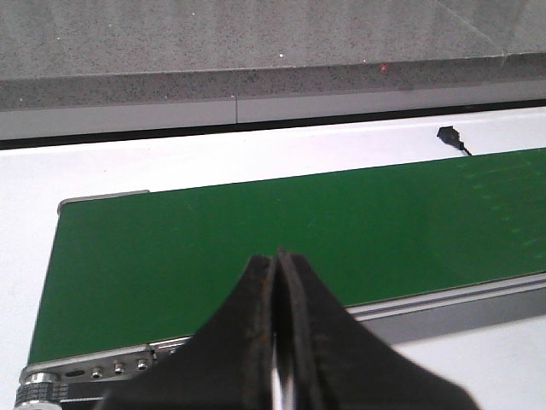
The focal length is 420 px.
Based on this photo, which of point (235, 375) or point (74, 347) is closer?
point (235, 375)

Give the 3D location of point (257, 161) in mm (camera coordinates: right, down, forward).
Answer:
(-21, -31, 539)

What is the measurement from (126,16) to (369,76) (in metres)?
0.352

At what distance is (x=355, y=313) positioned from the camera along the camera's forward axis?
0.314m

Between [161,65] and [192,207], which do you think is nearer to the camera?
[192,207]

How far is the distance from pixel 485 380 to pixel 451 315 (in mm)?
54

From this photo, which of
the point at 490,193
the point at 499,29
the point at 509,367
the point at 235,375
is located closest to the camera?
the point at 235,375

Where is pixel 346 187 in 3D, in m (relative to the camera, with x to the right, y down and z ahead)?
(0.071, 0.001, 0.408)

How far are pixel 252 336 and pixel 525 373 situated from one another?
1.185 feet

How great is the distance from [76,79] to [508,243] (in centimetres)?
48.8

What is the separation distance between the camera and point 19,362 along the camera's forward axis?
0.340 meters

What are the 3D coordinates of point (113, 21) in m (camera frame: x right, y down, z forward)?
(-0.227, -0.233, 0.600)

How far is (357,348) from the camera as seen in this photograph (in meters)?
0.071

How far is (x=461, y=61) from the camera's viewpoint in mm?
572

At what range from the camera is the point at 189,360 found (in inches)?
2.62

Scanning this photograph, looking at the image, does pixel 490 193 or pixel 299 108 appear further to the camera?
pixel 299 108

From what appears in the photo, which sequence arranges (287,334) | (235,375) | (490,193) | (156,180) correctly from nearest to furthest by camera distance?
(235,375) < (287,334) < (490,193) < (156,180)

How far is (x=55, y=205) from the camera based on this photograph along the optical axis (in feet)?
1.549

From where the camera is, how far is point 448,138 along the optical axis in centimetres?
57.7

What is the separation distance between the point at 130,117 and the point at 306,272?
0.501 metres

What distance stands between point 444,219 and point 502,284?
0.070 m

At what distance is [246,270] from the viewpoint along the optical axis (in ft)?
0.351

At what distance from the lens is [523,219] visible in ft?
1.237
